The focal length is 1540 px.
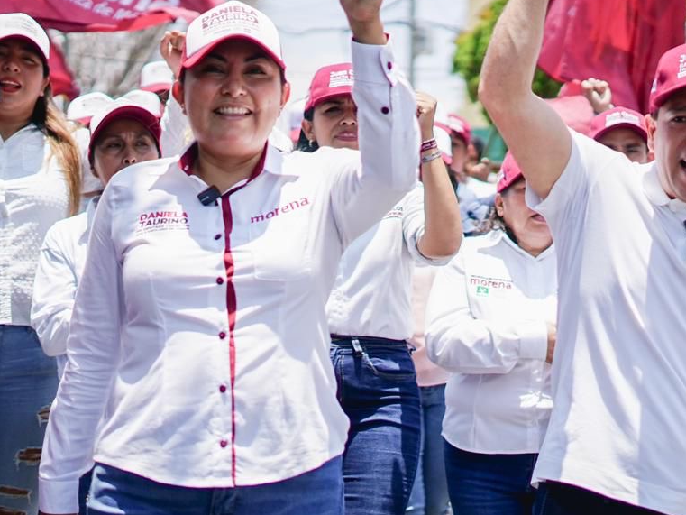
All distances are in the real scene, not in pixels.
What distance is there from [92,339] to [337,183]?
30.1 inches

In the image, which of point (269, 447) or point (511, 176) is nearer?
point (269, 447)

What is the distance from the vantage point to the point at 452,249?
4.34 metres

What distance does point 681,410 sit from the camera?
3802 mm

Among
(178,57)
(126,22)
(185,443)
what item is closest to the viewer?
(185,443)

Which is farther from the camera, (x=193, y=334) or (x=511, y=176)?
(x=511, y=176)

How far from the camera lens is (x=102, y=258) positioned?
404 centimetres

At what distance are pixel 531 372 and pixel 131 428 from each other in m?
2.35

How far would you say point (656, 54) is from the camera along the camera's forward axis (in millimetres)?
9608

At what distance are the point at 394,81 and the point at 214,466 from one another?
1.04 m

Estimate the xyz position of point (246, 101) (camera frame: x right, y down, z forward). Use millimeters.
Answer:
(-250, -405, 4001)

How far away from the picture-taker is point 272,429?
12.4 feet

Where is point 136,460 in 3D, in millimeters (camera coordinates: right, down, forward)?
(-503, 494, 3761)

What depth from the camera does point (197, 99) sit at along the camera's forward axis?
403cm

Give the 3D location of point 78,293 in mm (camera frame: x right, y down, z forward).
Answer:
(-698, 95, 4082)

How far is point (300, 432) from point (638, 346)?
0.87 metres

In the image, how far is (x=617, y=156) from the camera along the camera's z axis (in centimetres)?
409

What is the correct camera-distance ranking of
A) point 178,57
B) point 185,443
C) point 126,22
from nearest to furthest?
point 185,443 → point 178,57 → point 126,22

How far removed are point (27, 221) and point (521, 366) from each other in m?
2.01

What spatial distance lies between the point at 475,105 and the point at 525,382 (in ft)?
142

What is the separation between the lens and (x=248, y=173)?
4.04 metres

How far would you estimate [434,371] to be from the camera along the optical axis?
24.2 ft
